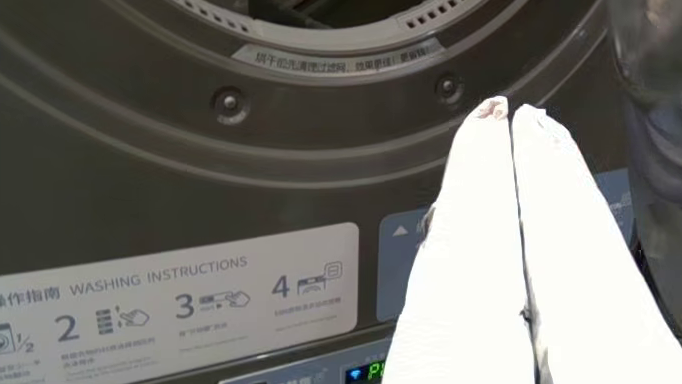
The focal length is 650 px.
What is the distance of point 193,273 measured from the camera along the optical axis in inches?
17.71

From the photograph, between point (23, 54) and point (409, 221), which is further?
point (409, 221)

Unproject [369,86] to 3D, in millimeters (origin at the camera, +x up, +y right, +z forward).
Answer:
(77, 22, 476)

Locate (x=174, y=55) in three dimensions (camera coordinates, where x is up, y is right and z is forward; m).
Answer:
(0.085, -0.100, 0.422)

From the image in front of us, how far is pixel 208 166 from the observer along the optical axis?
0.433 m

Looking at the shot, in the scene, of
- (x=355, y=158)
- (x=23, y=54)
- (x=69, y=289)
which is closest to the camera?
(x=23, y=54)

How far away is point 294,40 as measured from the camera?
1.510 feet

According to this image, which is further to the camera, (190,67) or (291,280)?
(291,280)

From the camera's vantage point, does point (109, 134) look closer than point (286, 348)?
Yes

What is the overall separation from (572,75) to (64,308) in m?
0.399

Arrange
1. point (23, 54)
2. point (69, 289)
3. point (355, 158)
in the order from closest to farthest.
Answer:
1. point (23, 54)
2. point (69, 289)
3. point (355, 158)

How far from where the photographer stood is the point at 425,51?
1.603ft

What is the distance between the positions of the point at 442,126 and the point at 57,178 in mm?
259

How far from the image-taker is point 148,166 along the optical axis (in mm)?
417

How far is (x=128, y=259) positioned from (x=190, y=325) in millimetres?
65

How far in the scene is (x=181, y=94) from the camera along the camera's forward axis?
0.427m

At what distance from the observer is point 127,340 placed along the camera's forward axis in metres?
0.453

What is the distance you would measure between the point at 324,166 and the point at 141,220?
12.1cm

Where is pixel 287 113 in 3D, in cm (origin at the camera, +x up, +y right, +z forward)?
(5.4, -3.5, 45.8)

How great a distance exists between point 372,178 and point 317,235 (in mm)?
56

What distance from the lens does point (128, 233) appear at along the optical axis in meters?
0.426

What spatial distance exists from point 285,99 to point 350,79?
50mm

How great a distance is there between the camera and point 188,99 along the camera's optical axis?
1.409ft
